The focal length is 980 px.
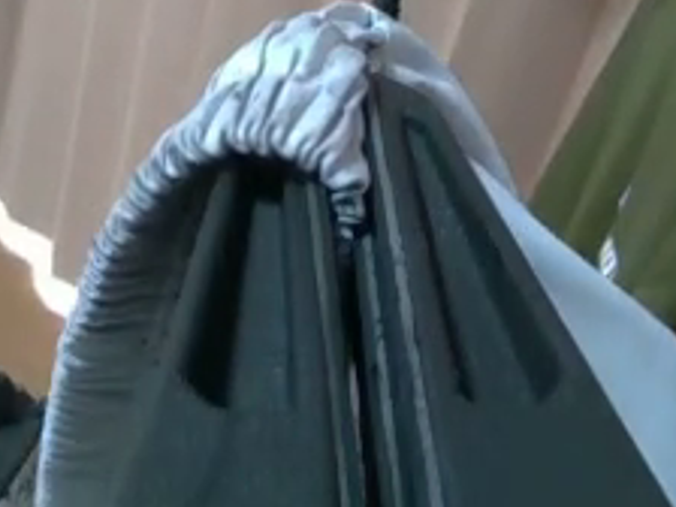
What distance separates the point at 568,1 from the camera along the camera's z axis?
2.937ft

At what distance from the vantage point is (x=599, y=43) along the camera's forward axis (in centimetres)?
91.6

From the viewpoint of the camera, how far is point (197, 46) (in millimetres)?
1227

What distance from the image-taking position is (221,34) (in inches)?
45.04

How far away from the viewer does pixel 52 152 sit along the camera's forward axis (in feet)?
5.17
